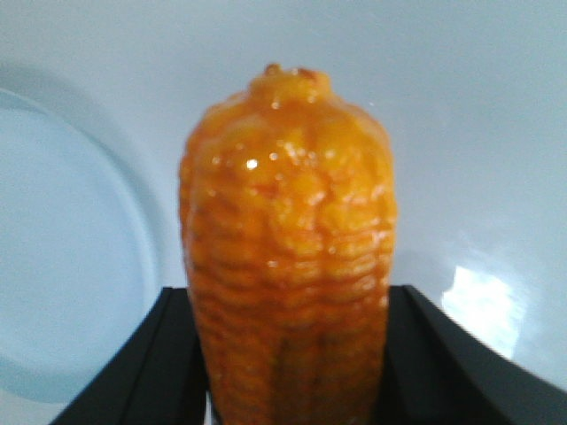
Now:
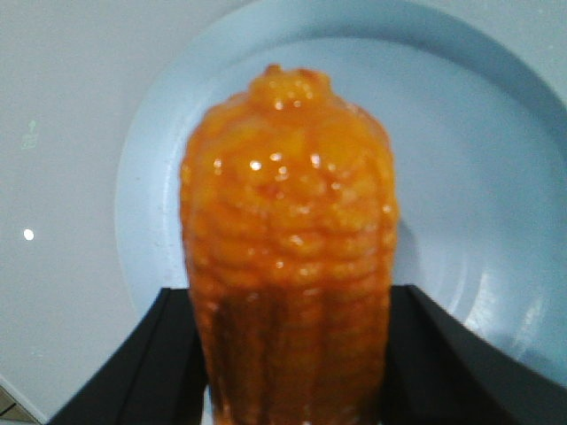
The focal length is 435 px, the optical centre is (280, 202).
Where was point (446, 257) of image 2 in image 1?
[105, 230]
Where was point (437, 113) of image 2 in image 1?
[68, 149]
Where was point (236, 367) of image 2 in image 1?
moved
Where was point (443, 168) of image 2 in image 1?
[83, 178]
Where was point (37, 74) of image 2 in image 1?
out of view
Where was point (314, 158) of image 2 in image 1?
moved
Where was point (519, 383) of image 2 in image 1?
on the gripper
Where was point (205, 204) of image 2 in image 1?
moved
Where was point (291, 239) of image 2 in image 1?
moved
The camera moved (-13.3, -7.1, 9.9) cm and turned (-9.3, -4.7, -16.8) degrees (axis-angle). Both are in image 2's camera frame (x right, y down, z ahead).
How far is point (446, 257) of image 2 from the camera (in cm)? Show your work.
Match in image 1: (105, 230)
Lens distortion: small
With the camera's turn undone = (105, 230) rotated by (9.3, 4.7, 16.8) degrees = (153, 114)
Shift in x = 153 − 446 = -293 px
Pixels from centre = 153 − 280 = -127 px
Depth = (focal length × move right − pixels from centre × move ahead) ÷ shift = (435 × (-13.3) − (-127) × 9.9) ÷ (-293) = (-5785.5 − (-1257.3)) ÷ (-293) = -4528.2 ÷ (-293) = 15.5 cm
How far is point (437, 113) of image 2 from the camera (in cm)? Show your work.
Match in image 1: (68, 149)
Lens distortion: small
With the camera's turn undone = (68, 149) rotated by (9.3, 4.7, 16.8) degrees = (136, 24)
Shift in x = 136 − 437 = -301 px
Pixels from centre = 136 − 280 = -144 px
Depth = (focal length × move right − pixels from centre × move ahead) ÷ shift = (435 × (-13.3) − (-144) × 9.9) ÷ (-301) = (-5785.5 − (-1425.6)) ÷ (-301) = -4359.9 ÷ (-301) = 14.5 cm
